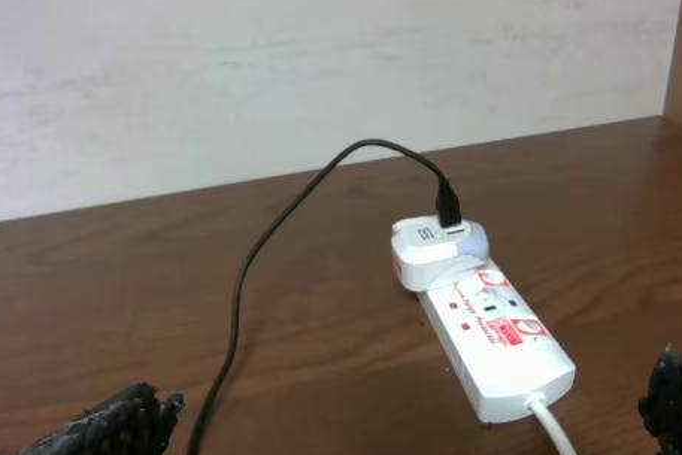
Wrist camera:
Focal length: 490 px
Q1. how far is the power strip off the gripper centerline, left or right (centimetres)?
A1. Right 8 centimeters

